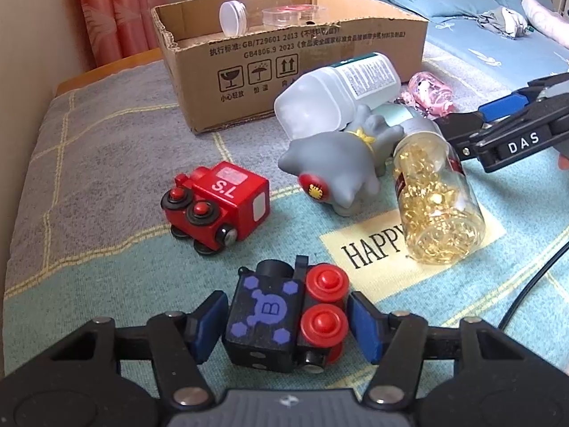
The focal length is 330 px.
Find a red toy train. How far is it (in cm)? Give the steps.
Position in the image: (217, 205)
Opposite edges: (169, 225), (269, 185)
Size in the image = √((269 - 169)² + (225 - 185)²) = 108 px
Real size ≈ 6.3 cm
Distance = focal length · real size / size in the image = 330 · 6.3 / 108 = 19.2 cm
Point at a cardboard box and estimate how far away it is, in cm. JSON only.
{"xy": [292, 53], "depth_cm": 24.4}
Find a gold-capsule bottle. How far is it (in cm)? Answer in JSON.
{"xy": [440, 205], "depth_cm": 16.5}
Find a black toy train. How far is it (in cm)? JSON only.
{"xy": [279, 322], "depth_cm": 12.1}
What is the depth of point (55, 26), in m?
0.394
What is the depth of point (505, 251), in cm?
18.2
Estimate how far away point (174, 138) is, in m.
0.257
